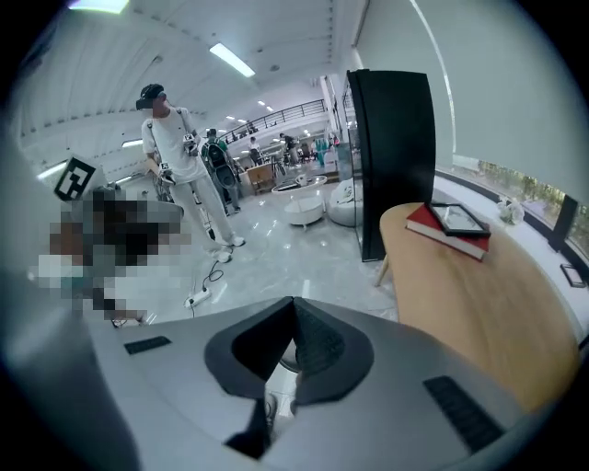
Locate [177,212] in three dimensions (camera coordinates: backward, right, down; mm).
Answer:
(-171, -174, -29)

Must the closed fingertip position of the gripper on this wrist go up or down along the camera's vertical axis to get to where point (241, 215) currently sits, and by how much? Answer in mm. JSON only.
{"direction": "up", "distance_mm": 368}

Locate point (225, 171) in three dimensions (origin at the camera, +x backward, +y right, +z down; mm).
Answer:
(-2357, -1308, -1155)

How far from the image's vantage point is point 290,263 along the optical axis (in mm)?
1060

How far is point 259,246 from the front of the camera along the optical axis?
1399 mm

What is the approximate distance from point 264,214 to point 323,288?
5.459 ft

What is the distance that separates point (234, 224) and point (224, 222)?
0.83m

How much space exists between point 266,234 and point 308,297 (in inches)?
39.12

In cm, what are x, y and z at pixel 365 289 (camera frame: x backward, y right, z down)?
(-70.5, 40.3, 32.0)

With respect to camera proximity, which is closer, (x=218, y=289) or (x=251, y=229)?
(x=218, y=289)

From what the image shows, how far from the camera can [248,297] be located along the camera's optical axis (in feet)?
2.81

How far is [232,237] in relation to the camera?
1538 mm

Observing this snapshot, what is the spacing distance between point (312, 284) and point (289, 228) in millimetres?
832

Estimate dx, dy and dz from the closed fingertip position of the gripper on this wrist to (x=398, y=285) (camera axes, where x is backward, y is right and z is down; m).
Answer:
(-0.126, 0.215, 0.054)

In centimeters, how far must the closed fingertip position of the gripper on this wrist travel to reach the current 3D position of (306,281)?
80.9

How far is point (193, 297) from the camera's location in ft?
2.95

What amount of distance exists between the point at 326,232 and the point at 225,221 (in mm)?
1072

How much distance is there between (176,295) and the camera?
98.9 cm

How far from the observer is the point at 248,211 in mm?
2623

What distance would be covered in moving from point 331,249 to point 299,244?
0.31m

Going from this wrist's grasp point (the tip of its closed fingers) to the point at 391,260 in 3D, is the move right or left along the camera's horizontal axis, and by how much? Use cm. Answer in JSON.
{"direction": "right", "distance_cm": 23.9}

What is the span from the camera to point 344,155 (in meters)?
2.19

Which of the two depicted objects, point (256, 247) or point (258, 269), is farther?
point (256, 247)

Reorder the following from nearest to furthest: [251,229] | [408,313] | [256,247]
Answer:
1. [408,313]
2. [256,247]
3. [251,229]

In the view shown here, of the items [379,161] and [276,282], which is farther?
[276,282]

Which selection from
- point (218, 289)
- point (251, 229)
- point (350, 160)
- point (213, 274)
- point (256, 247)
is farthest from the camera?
point (350, 160)

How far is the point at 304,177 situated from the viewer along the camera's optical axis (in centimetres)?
122.8
